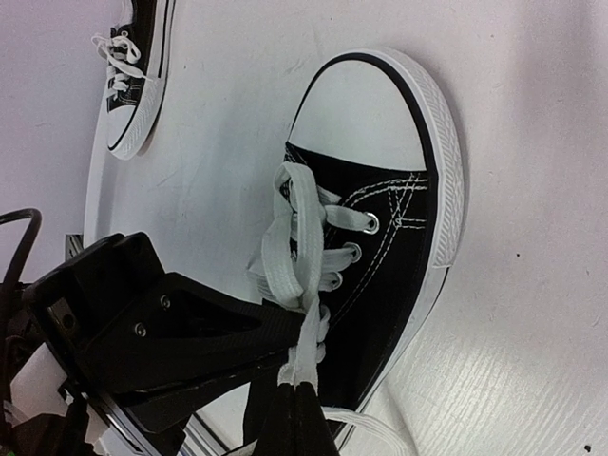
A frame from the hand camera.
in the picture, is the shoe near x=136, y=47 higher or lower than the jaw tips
Higher
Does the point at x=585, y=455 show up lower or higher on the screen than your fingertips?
Lower
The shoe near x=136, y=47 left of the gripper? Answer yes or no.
Yes
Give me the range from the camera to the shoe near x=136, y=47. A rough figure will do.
302 mm
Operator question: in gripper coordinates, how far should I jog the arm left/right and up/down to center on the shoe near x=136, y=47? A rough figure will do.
Left 184 mm, up 136 mm
